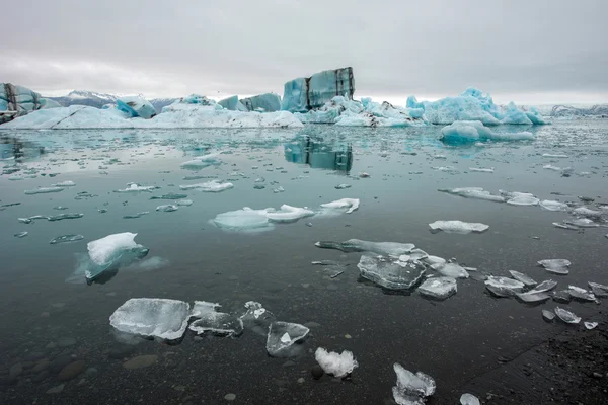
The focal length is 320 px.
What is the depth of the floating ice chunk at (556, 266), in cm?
283.1
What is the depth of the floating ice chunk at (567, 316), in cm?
213.9
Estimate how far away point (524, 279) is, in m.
2.627
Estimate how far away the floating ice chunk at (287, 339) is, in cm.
195.4
